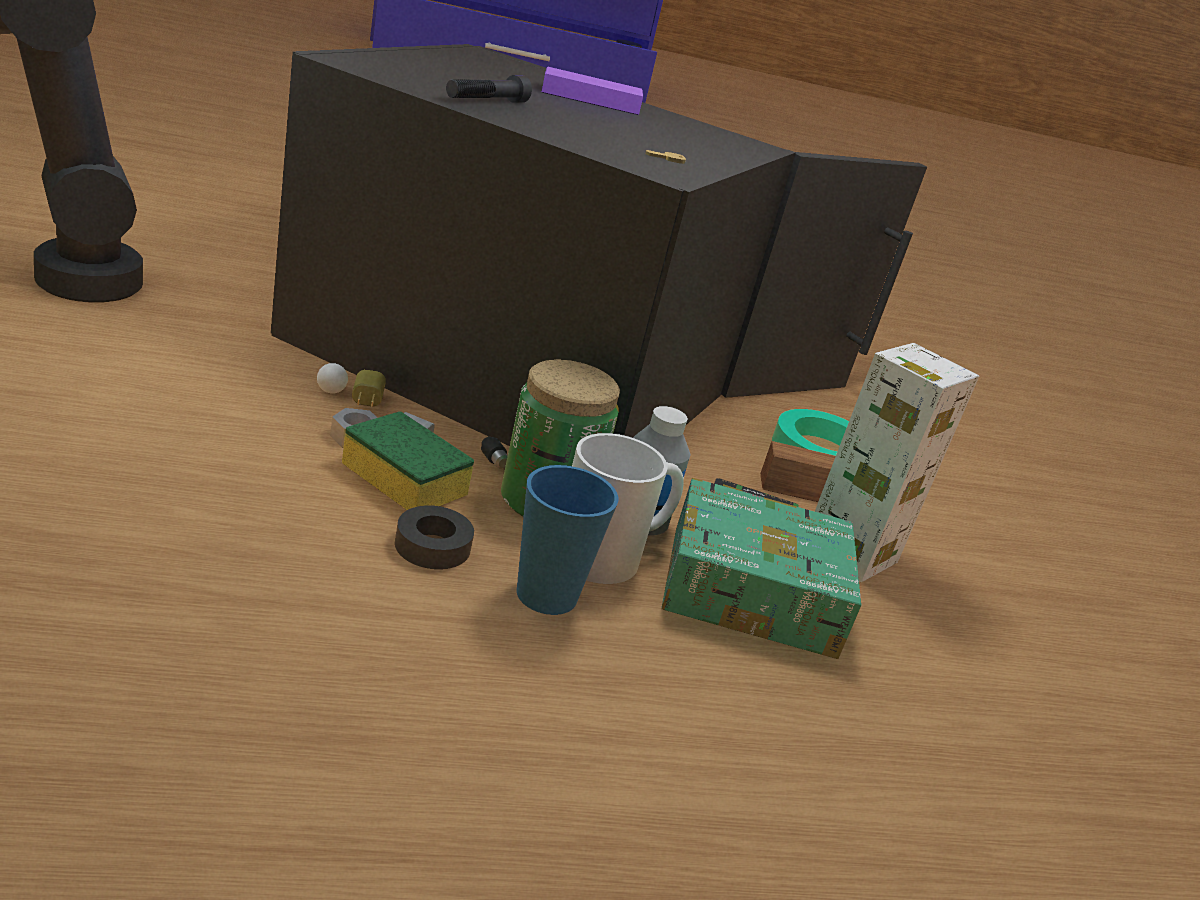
What distance separates the cup @ (x=561, y=535) from the camera? [millimetres] Return JSON.
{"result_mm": 760}
Give me the range from the camera to the ball @ (x=332, y=378). [millimetres] Return JSON.
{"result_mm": 1011}
Given the spot at pixel (x=470, y=356) and the jar @ (x=556, y=420), return the one farther from the camera. Return JSON.
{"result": "spot at pixel (x=470, y=356)"}
Out of the spot at pixel (x=807, y=183) and the spot at pixel (x=27, y=165), which is closer in? Return JSON.
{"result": "spot at pixel (x=807, y=183)"}
What's the length of the vector from the block @ (x=592, y=90) to the ball @ (x=332, y=378)? [millimetres] Return JSON.
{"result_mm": 393}
